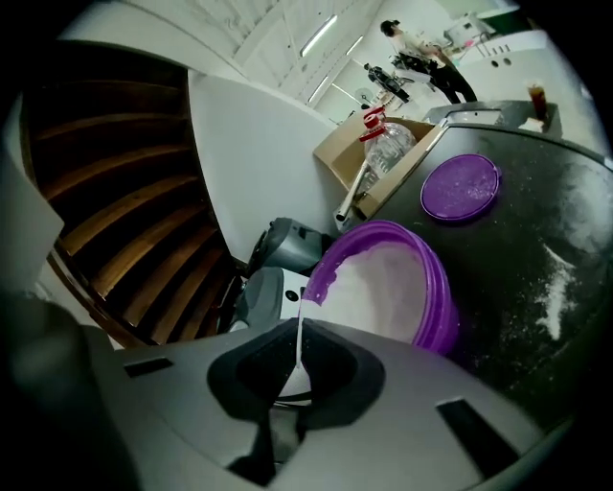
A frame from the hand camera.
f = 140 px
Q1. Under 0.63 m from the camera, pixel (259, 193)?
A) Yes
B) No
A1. B

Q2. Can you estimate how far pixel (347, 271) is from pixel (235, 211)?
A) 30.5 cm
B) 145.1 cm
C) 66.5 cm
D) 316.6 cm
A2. B

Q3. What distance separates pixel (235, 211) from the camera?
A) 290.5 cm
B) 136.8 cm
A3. B

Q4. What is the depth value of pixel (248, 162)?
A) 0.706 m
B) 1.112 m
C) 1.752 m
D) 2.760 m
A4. B

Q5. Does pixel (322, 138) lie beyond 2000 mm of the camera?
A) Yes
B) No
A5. B

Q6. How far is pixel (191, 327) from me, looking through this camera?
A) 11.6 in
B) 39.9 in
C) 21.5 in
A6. B

